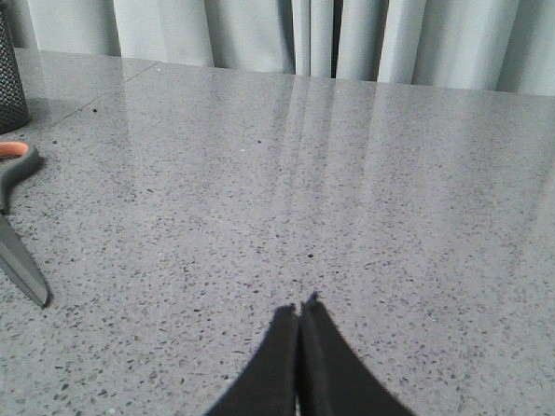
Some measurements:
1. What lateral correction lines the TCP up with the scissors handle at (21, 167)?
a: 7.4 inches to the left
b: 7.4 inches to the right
a
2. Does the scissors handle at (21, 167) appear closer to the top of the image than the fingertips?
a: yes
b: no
a
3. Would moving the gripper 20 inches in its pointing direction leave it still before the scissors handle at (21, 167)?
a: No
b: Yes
a
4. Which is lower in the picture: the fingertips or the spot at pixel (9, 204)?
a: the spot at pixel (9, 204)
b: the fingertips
b
